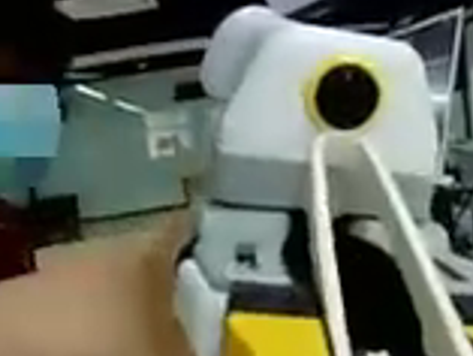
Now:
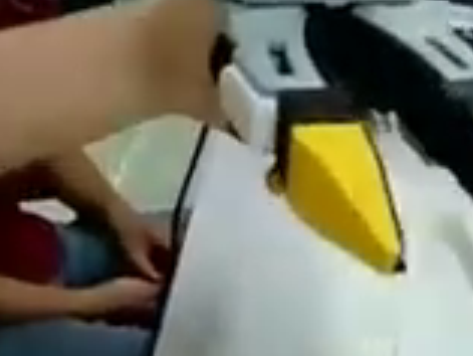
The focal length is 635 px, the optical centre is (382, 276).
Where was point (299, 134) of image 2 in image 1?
moved
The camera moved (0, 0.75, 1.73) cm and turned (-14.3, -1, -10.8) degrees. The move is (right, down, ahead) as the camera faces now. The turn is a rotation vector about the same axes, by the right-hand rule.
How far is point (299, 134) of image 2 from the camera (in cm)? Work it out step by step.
Match in image 1: it moved, so can't triangulate
Depth ≈ 17.1 cm
